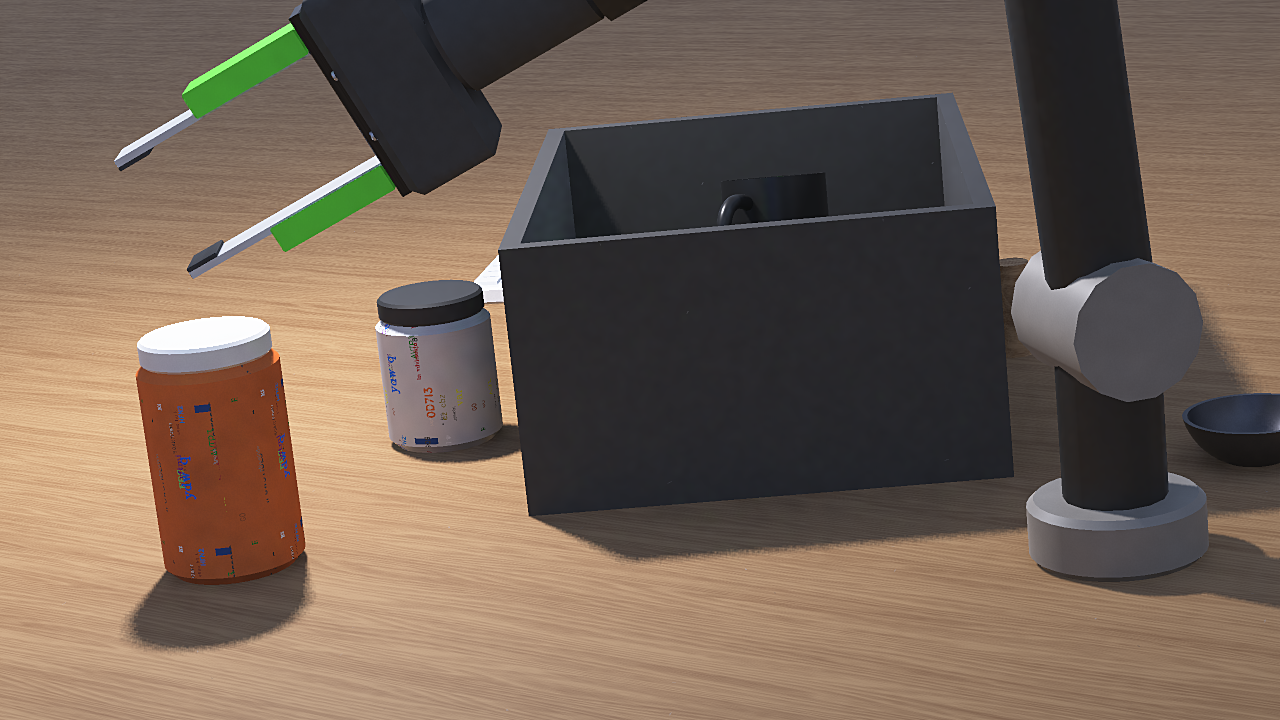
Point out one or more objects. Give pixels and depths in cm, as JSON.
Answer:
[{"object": "jar", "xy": [438, 366], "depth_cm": 184.3}]

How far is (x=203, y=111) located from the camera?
131.7 cm

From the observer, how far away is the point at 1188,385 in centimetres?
184.2

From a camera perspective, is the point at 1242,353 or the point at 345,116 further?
the point at 345,116

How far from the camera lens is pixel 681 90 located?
3.19 metres

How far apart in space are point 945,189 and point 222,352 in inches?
24.57

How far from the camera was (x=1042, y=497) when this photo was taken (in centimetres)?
153.8

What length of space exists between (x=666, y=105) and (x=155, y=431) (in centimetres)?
154.5

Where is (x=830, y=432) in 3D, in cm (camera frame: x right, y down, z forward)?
(11.7, 4.4, 168.8)

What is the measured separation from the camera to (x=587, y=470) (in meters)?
1.70

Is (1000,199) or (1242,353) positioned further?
(1000,199)

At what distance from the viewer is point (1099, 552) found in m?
1.49

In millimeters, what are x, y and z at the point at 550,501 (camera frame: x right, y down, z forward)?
(-55, 88, 1708)

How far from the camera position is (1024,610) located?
4.823 ft

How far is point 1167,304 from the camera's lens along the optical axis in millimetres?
1468

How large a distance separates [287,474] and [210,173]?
1.38 m

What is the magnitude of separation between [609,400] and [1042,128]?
36.0cm

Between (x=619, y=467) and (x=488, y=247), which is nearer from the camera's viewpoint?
(x=619, y=467)
